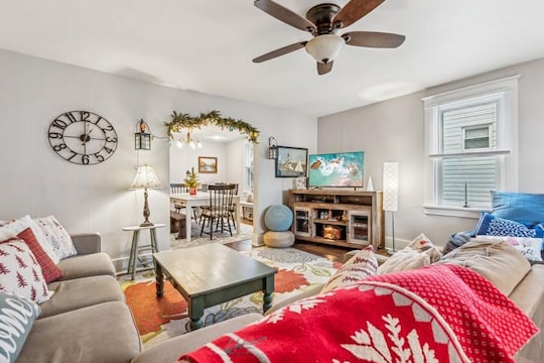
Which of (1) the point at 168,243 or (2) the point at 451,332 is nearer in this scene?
(2) the point at 451,332

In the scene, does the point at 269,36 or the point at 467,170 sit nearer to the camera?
the point at 269,36

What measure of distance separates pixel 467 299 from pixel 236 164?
787 cm

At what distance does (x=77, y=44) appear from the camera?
254 centimetres

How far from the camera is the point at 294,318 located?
1.76 feet

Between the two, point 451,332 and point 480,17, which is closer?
point 451,332

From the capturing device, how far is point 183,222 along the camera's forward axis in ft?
17.0

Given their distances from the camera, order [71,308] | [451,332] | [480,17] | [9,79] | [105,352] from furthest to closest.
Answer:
[9,79], [480,17], [71,308], [105,352], [451,332]

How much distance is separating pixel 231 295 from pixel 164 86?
2916 mm

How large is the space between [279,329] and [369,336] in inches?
7.1

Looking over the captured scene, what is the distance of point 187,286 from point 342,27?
83.4 inches

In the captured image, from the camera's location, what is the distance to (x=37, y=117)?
2.85 metres

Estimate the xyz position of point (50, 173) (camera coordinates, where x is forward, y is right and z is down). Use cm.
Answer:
(294, -238, -8)

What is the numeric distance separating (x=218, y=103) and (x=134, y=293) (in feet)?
8.93

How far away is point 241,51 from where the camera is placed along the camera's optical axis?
2625 millimetres

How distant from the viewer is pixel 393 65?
2840mm

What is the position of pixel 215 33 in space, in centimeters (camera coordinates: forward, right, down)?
(230, -49, -130)

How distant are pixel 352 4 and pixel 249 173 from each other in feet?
20.9

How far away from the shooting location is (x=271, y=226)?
445cm

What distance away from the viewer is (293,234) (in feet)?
15.0

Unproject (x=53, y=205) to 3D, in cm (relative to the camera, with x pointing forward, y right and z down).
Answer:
(295, -235, 25)

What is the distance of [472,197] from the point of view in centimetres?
321

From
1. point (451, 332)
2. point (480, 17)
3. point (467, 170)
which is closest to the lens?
point (451, 332)
